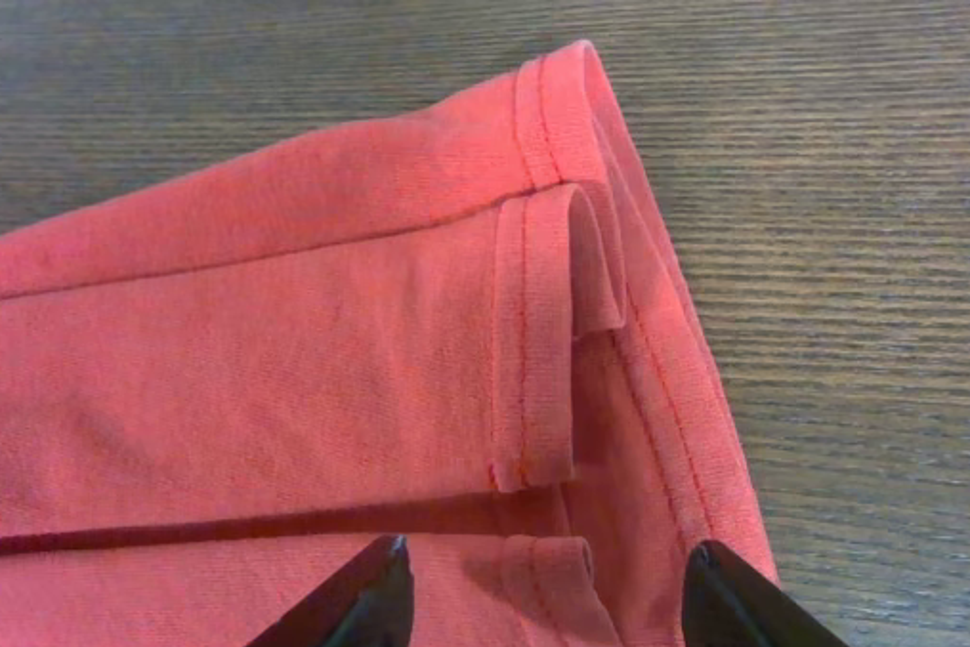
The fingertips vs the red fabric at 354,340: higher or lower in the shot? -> lower
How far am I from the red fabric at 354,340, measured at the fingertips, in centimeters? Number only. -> 6.1
